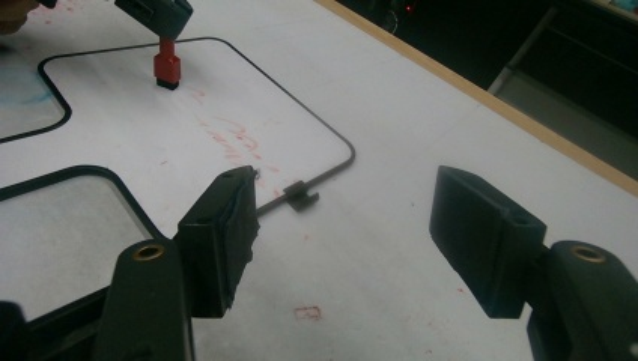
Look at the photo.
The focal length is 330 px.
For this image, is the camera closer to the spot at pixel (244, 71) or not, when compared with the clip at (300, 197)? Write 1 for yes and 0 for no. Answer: 0
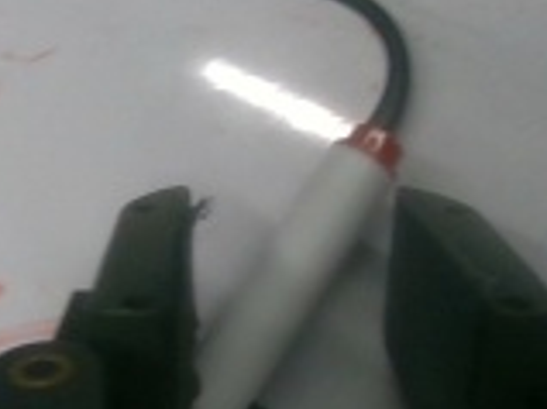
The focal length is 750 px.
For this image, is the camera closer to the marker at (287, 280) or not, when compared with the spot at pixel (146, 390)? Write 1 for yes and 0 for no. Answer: 0
